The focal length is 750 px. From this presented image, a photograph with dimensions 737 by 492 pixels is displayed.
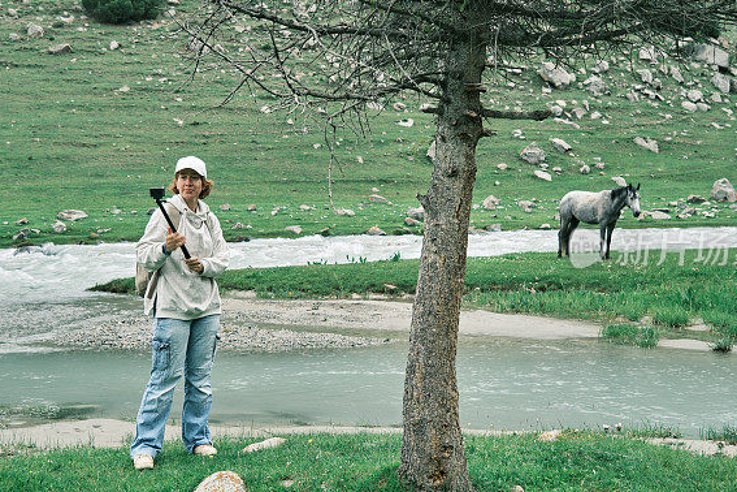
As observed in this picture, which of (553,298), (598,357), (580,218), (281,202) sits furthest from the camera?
(281,202)

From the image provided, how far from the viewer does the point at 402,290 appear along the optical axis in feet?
79.4

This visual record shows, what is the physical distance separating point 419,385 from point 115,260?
2506 cm

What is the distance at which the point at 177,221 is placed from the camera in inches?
336

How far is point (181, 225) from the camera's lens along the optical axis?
8.52m

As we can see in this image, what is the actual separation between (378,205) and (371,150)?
9128 millimetres

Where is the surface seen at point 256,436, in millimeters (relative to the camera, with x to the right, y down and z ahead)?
(-1517, 2578, 10055)

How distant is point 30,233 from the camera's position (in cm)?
3316

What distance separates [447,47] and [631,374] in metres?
9.87

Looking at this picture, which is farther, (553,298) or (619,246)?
(619,246)

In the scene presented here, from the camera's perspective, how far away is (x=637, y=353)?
1689 centimetres

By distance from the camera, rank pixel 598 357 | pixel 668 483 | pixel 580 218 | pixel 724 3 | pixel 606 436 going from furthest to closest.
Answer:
pixel 580 218
pixel 598 357
pixel 606 436
pixel 668 483
pixel 724 3

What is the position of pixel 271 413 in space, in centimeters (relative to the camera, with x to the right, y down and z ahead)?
(-161, 275, 1223)

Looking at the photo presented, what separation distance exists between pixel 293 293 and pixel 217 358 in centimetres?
752

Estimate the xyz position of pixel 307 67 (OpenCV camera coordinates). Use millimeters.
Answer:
(-541, -1575, 6569)

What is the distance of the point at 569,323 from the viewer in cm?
2001

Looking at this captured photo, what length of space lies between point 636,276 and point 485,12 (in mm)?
18610

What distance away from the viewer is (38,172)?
149ft

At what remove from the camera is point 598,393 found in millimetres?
13621

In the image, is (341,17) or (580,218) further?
(580,218)

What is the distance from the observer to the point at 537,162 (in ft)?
183

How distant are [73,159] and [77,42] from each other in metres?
21.8

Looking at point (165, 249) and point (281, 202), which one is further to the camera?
point (281, 202)
